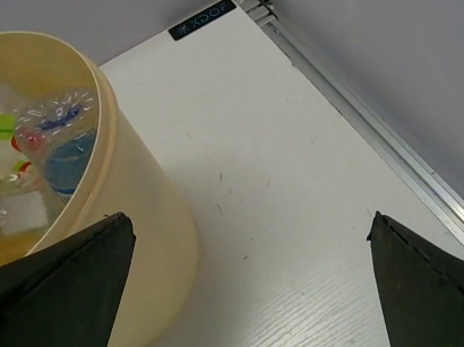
Relative to the gripper, is the bin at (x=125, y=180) on the left?
(A) Yes (B) No
Answer: A
What's the depth of the bin in this frame?
(A) 0.093 meters (B) 0.168 meters (C) 0.305 meters
Answer: C
